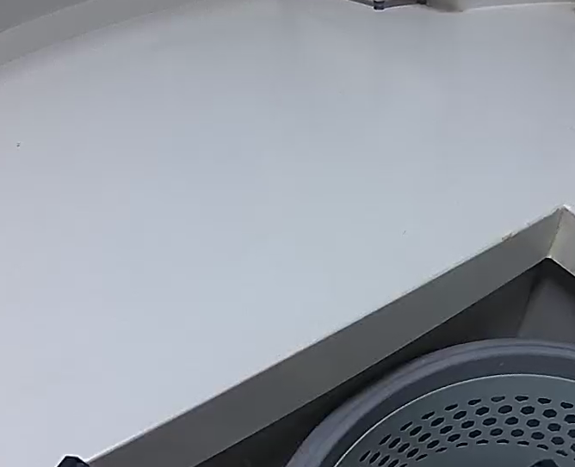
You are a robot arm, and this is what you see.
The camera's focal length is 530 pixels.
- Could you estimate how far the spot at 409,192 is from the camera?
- Maybe 26.5 centimeters.
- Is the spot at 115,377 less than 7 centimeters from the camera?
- No
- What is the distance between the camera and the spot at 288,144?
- Maybe 31.1 centimeters.
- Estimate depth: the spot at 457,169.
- Maybe 28.1 centimeters.
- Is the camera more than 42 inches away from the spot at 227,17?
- No
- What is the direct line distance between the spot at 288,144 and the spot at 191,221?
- My estimate is 8.5 centimeters.
